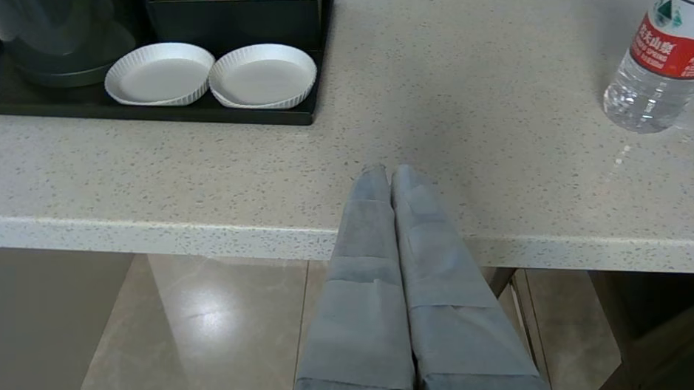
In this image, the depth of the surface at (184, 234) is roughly 36.4 centimetres.
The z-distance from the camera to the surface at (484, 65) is 49.9 centimetres.
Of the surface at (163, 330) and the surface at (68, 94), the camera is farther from the surface at (163, 330).
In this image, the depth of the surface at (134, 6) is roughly 47.2 centimetres.
